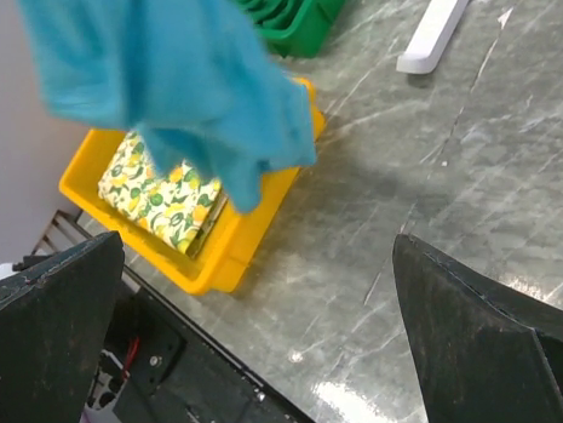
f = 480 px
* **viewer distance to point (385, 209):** 45.3 cm
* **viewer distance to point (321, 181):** 50.7 cm
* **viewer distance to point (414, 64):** 46.5 cm
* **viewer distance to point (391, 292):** 42.0 cm
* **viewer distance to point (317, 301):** 45.8 cm
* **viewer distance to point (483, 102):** 43.6 cm
